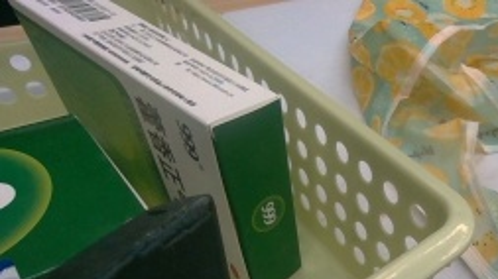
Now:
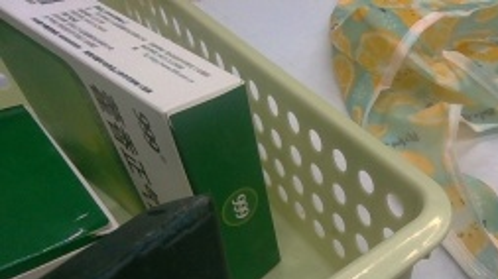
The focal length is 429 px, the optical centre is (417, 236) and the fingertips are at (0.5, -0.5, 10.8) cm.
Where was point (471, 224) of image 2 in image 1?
[486, 234]
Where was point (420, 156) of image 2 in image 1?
[436, 168]
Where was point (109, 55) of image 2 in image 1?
[155, 70]
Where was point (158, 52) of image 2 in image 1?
[199, 67]
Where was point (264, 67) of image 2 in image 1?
[294, 82]
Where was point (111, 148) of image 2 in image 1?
[147, 155]
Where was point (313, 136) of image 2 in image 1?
[340, 148]
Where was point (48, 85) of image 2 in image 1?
[91, 95]
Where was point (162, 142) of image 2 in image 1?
[202, 151]
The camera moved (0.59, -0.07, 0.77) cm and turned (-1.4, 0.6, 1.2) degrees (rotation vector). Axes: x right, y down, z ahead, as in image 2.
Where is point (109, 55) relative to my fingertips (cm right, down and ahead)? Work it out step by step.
In image 1: (155, 70)
Lens distortion: small
With the camera's turn undone = (155, 70) rotated by (1.4, -0.6, -1.2) degrees = (143, 62)
Shift in x = 143 - 109 = 34 px
Pixels from centre = 143 - 417 = -274 px
Depth = (focal length × move right - pixels from centre × move ahead) / shift = (429 × 0.59 - (-274) × 0.77) / 34 = (253.11 - (-210.98)) / 34 = 464.09 / 34 = 13.6 cm
Right of the camera = (x - centre x) × depth / focal length = (109 - 417) × 13.6 / 429 = -9.8 cm
Down from the camera = (y - centre y) × depth / focal length = (55 - 236) × 13.6 / 429 = -5.7 cm
From the fingertips = (right, down, depth) - fingertips = (-9.8, -5.7, 13.6) - (0.5, -0.5, 10.8) = (-10.3, -5.2, 2.8) cm
Between the fingers? no
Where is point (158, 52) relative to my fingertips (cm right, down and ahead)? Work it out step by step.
In image 1: (199, 67)
Lens distortion: small
With the camera's turn undone = (199, 67) rotated by (1.4, -0.6, -1.2) degrees = (187, 59)
Shift in x = 187 - 158 = 29 px
Pixels from centre = 187 - 417 = -230 px
Depth = (focal length × move right - pixels from centre × move ahead) / shift = (429 × 0.59 - (-230) × 0.77) / 29 = (253.11 - (-177.1)) / 29 = 430.21 / 29 = 14.8 cm
Right of the camera ≈ -9.1 cm
Down from the camera ≈ -6.5 cm
From the fingertips = (right, down, depth) - fingertips = (-9.1, -6.5, 14.8) - (0.5, -0.5, 10.8) = (-9.6, -6.0, 4.0) cm
Between the fingers? no
